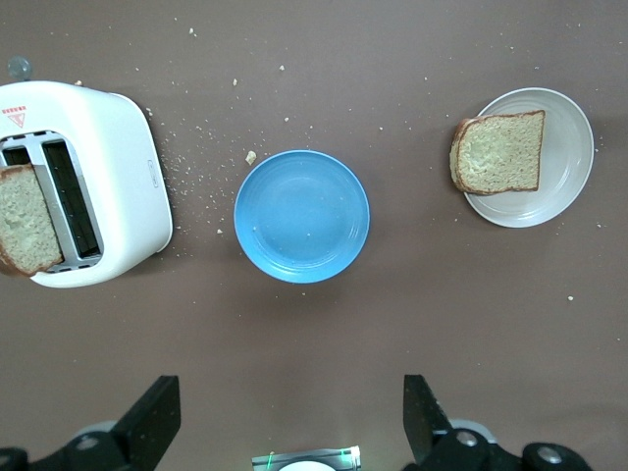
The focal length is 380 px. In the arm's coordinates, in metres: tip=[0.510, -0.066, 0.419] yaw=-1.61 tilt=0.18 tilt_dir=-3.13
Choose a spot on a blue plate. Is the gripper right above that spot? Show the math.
Blue plate: pixel (301, 218)
Going straight down, the gripper lands at: (307, 206)
Gap right in the image: about -0.008 m
Gap up in the image: about -0.018 m
Image right, in the arm's axes = (cos(yaw), sin(yaw)) = (cos(-1.61), sin(-1.61)) = (-0.039, -0.999)
Image up, in the arm's axes = (-sin(yaw), cos(yaw)) = (0.999, -0.039)
Move = gap right * image right + gap up * image up = -0.008 * (-0.039, -0.999) + (-0.018) * (0.999, -0.039) = (-0.018, 0.009) m
Goal = tip + move = (0.510, -0.066) + (-0.018, 0.009) = (0.492, -0.057) m
Length of the move = sqrt((-0.018)^2 + 0.009^2) = 0.02012 m
Lined up (within 0.02 m)? 0.02012 >= 0.02, so no
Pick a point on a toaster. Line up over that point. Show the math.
Toaster: pixel (85, 139)
Going straight down, the gripper lands at: (307, 206)
Gap right in the image: about -0.226 m
Gap up in the image: about 0.103 m
Image right, in the arm's axes = (cos(yaw), sin(yaw)) = (cos(-1.61), sin(-1.61)) = (-0.039, -0.999)
Image up, in the arm's axes = (-sin(yaw), cos(yaw)) = (0.999, -0.039)
Move = gap right * image right + gap up * image up = -0.226 * (-0.039, -0.999) + 0.103 * (0.999, -0.039) = (0.112, 0.222) m
Goal = tip + move = (0.510, -0.066) + (0.112, 0.222) = (0.622, 0.156) m
Length of the move = sqrt(0.112^2 + 0.222^2) = 0.249 m
Lined up already (within 0.02 m)? 0.249 >= 0.02, so no
